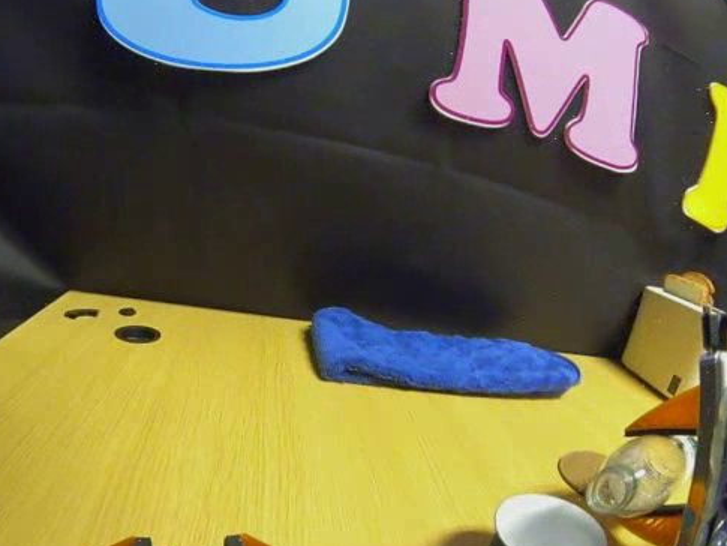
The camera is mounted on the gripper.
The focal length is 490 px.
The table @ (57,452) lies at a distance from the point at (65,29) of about 54.2 centimetres.
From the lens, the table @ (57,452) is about 27.6 centimetres away.
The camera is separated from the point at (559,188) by 66.7 centimetres.
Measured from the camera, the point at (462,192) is 64.8 centimetres away.
